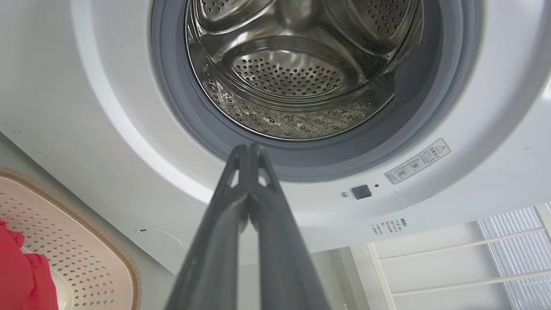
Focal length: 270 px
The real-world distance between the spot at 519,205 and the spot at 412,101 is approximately 20.2 centimetres.
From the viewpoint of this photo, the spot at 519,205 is 36.5 centimetres away.
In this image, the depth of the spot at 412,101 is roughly 33.0 centimetres.
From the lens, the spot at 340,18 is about 60.4 centimetres away.
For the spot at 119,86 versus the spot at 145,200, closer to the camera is the spot at 119,86.
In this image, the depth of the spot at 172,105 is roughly 33.7 centimetres.
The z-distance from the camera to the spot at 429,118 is 31.8 centimetres.
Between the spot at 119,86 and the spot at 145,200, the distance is 19.9 centimetres.
